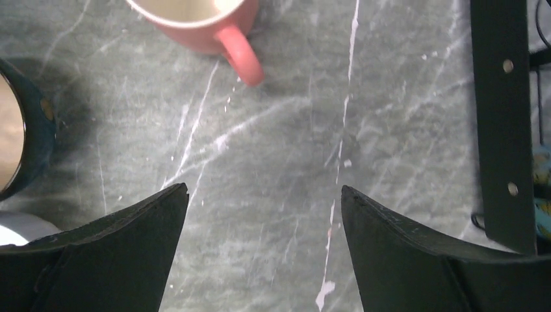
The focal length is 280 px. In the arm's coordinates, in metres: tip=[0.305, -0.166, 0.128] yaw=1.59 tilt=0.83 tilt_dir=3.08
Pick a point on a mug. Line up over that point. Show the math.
Mug: at (207, 24)
Going straight down, the gripper lands at: (257, 169)
Gap right in the image ~ -0.030 m
Gap up in the image ~ 0.090 m
Image right, in the arm's axes = (cos(yaw), sin(yaw)) = (cos(1.59), sin(1.59)) = (-0.019, 1.000)
Image up, in the arm's axes = (-sin(yaw), cos(yaw)) = (-1.000, -0.019)
Move = gap right * image right + gap up * image up = -0.030 * (-0.019, 1.000) + 0.090 * (-1.000, -0.019) = (-0.089, -0.032) m
New position = tip + move = (0.305, -0.166) + (-0.089, -0.032) = (0.216, -0.198) m
Length of the move = sqrt((-0.089)**2 + (-0.032)**2) = 0.095 m
Lined up before the move (within 0.02 m)? 0.095 >= 0.02, so no
